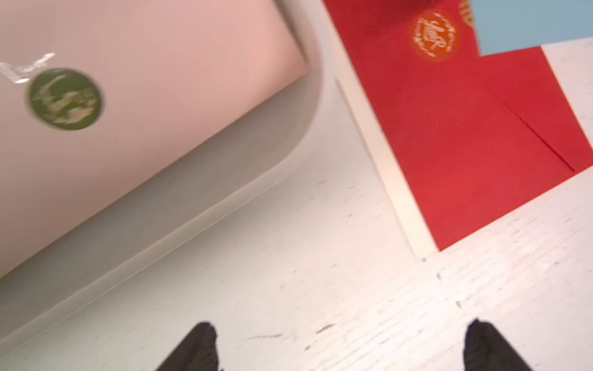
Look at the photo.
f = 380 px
How much distance separates the camera from the pink envelope seen at x=46, y=83?
(A) 17.9 centimetres
(B) 32.1 centimetres
(C) 10.0 centimetres
A

Please determine how far apart the point at x=546, y=347 and the pink envelope seen at x=46, y=83 are.
(A) 10.5 centimetres
(B) 17.3 centimetres
(C) 6.4 centimetres
(D) 28.6 centimetres
D

From the point at x=507, y=152, how far is the point at x=514, y=162 (cm)?
0.7 centimetres

Distance from camera to the point at x=546, y=347: does it exceed 40 centimetres?
(A) Yes
(B) No
B

Depth estimate for the point at x=576, y=253, please.
(A) 13.6 centimetres
(B) 21.4 centimetres
(C) 33.6 centimetres
(D) 52.8 centimetres
B

